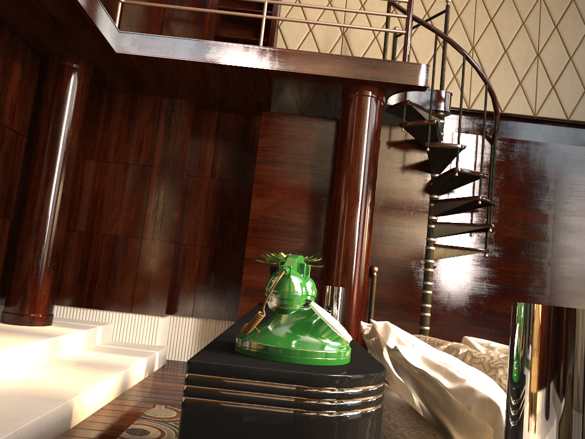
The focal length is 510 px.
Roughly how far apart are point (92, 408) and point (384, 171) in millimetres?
2590

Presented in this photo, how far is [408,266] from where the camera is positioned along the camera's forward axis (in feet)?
12.7

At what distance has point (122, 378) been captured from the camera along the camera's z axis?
297 centimetres

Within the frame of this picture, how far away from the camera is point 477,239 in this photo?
3893 mm

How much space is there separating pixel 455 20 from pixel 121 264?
3704 mm

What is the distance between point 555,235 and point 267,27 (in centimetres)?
306

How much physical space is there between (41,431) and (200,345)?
2365mm

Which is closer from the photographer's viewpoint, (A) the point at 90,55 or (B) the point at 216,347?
(B) the point at 216,347

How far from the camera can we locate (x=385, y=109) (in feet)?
12.9

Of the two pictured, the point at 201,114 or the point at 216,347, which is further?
the point at 201,114

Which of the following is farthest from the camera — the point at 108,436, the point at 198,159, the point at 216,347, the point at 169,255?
the point at 198,159

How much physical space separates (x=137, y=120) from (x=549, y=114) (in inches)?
144

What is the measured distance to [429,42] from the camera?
4.68m

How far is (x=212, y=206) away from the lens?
4.45m

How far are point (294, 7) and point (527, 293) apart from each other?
3201 millimetres

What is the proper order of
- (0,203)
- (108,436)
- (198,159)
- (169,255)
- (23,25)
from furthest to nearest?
1. (198,159)
2. (169,255)
3. (0,203)
4. (23,25)
5. (108,436)

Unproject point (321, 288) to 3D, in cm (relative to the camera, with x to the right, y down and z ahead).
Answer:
(22, 52, 383)

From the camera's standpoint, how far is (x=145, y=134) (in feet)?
14.0

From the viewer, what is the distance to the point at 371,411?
0.58 meters

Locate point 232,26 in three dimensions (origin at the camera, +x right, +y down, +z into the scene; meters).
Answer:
(-0.55, -1.79, 4.70)

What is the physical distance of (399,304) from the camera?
151 inches

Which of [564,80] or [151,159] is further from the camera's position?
[564,80]

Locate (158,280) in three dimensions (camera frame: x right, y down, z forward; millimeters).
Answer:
(-1093, 501, 4134)
